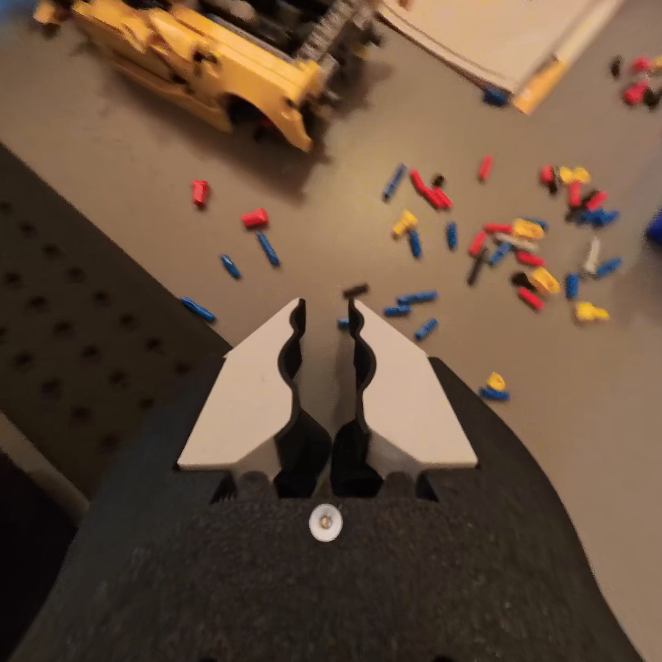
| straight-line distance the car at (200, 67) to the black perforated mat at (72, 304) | 0.15 metres |
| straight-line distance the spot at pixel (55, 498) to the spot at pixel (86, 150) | 0.22 metres |
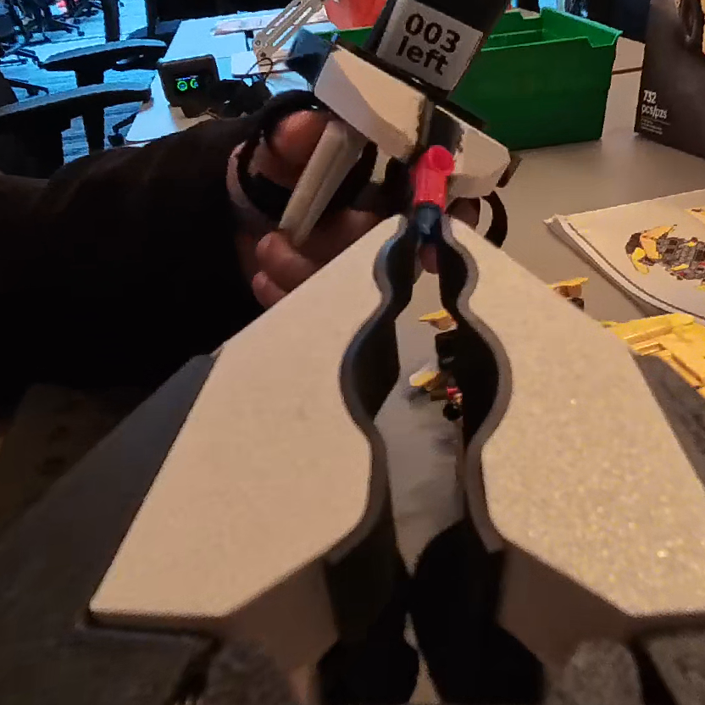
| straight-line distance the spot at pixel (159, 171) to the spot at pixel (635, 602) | 0.31 metres |
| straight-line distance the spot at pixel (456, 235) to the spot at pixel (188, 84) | 0.93 metres |
